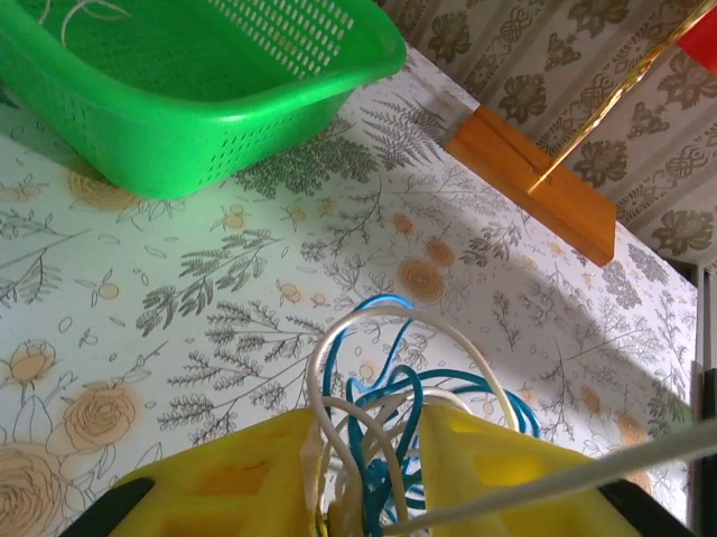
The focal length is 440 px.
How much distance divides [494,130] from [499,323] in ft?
0.88

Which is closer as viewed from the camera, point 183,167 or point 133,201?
point 183,167

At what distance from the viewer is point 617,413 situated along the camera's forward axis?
1.117 ft

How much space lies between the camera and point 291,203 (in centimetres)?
32.1

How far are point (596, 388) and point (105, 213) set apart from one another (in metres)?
0.37

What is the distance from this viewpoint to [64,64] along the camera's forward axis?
6.75 inches

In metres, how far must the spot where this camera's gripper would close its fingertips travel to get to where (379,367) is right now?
0.18

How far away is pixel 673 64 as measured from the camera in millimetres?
508

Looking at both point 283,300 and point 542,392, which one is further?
point 542,392

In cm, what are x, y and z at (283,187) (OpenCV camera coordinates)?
(-5.9, -6.1, 32.7)

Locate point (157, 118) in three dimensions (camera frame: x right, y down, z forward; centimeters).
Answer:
(-8.5, -6.3, 17.9)

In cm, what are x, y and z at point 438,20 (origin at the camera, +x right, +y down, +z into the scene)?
(11.1, -36.2, 63.0)

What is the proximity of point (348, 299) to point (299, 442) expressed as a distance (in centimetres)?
21.6

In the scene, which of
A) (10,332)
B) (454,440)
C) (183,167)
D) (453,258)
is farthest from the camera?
(453,258)

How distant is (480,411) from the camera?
0.928ft

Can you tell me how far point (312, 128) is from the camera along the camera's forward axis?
0.34 m

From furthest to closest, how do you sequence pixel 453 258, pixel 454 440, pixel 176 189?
1. pixel 453 258
2. pixel 176 189
3. pixel 454 440

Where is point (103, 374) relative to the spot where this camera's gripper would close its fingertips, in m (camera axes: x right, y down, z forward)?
(-0.122, 0.015, 0.108)

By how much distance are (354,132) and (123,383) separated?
0.973 ft

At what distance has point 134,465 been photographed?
0.19 meters

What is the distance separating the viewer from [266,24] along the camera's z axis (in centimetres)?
38.6

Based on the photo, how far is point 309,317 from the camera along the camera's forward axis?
0.883 feet

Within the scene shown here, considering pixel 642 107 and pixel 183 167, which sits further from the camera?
pixel 642 107

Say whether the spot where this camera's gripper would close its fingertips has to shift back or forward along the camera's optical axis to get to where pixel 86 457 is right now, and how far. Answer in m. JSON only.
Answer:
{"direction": "forward", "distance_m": 0.087}

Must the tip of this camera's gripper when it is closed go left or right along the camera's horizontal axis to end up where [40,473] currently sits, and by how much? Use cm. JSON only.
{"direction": "left", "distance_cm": 12.9}

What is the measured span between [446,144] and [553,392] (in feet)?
0.91

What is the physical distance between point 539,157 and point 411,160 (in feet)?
0.62
